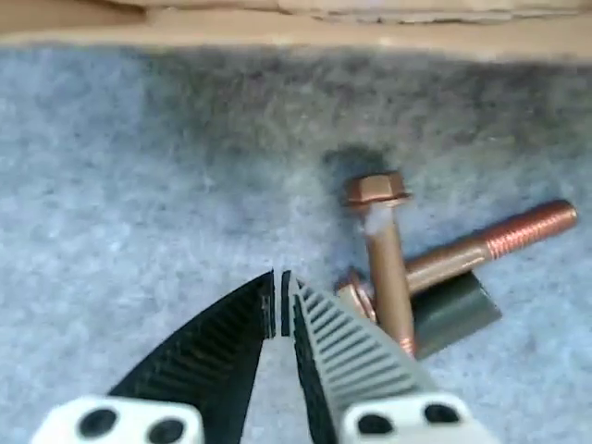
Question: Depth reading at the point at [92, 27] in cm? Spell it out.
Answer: eight centimetres

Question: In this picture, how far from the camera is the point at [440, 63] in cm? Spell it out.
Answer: eleven centimetres

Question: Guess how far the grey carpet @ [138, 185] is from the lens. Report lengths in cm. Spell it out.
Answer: twelve centimetres

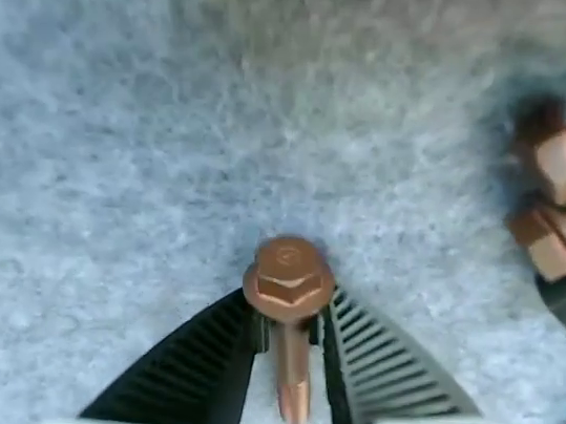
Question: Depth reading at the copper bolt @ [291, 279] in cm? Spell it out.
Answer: ten centimetres

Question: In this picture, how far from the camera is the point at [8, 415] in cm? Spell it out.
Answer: sixteen centimetres

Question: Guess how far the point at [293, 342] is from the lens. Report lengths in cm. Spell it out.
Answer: twelve centimetres

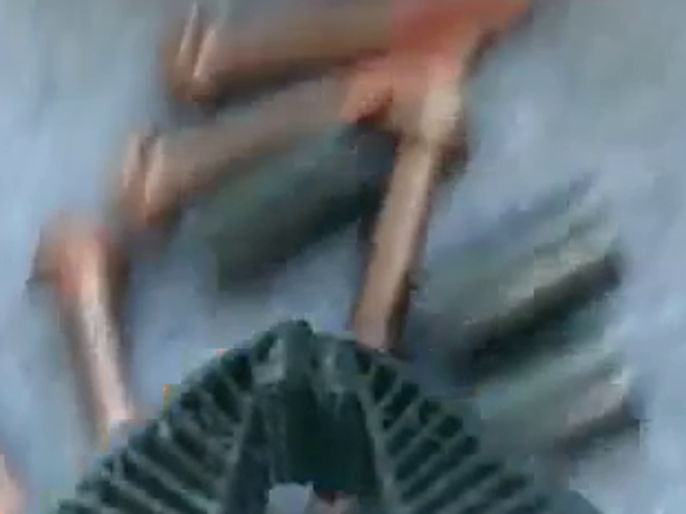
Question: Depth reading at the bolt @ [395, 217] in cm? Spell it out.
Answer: eighteen centimetres

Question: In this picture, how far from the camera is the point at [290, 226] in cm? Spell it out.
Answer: nineteen centimetres

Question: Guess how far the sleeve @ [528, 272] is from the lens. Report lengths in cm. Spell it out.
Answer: seventeen centimetres

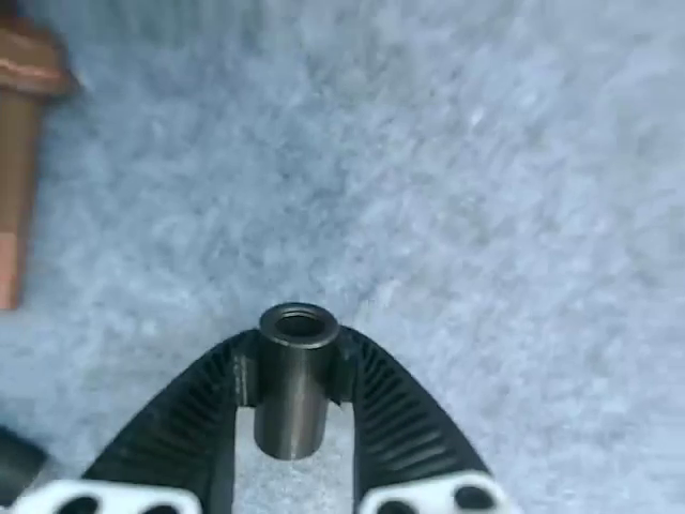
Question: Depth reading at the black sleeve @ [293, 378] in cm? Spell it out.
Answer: eleven centimetres

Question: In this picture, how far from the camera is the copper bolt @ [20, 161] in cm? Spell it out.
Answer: twelve centimetres

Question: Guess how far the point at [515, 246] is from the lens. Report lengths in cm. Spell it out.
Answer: thirteen centimetres

